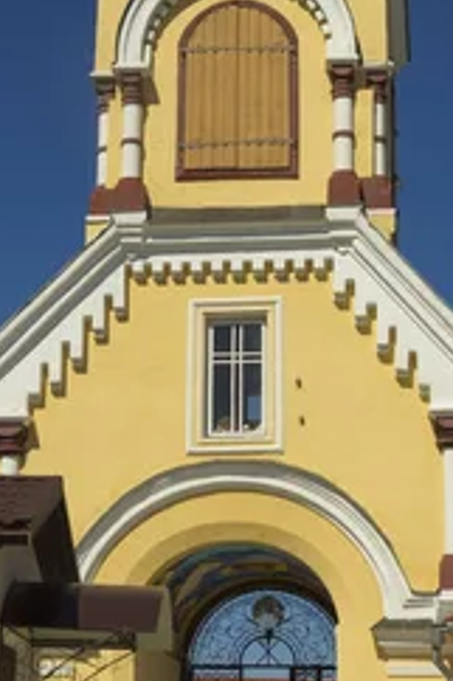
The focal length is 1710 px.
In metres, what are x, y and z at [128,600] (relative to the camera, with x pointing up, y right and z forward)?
(-2.24, -0.85, 14.79)

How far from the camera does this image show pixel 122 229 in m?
23.7

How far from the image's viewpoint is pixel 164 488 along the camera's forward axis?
2252 cm

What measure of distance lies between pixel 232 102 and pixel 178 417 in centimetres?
491

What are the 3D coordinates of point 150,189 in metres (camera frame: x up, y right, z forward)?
(2.15, -1.08, 24.36)

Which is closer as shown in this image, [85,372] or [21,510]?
[21,510]

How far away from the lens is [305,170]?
24.2 metres

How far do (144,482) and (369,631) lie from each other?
353cm

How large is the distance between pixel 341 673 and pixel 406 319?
184 inches

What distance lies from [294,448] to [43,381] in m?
3.53

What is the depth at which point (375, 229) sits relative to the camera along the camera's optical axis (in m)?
23.2

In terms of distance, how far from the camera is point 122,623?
47.8 feet

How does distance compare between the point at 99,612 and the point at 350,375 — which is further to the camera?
the point at 350,375

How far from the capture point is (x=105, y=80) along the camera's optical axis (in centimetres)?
2506

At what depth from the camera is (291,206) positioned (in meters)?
23.9

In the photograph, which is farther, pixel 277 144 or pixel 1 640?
pixel 277 144

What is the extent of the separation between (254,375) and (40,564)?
7.50 meters

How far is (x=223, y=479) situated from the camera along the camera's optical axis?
73.7 ft

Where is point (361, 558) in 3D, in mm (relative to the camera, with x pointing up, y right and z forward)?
(-2791, 1730, 21930)

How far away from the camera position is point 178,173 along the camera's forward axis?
24.4 meters

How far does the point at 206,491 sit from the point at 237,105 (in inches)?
229
